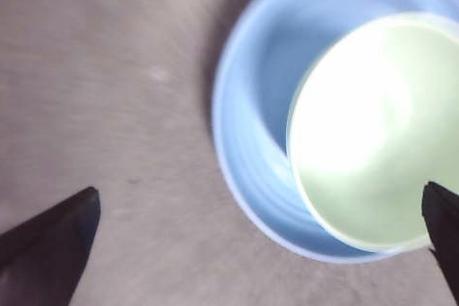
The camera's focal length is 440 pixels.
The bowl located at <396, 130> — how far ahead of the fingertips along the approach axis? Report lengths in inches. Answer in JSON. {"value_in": 6.7}
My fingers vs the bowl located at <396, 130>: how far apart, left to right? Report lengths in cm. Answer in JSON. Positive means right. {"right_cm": 9.2}
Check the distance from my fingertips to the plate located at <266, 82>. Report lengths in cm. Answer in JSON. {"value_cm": 15.8}
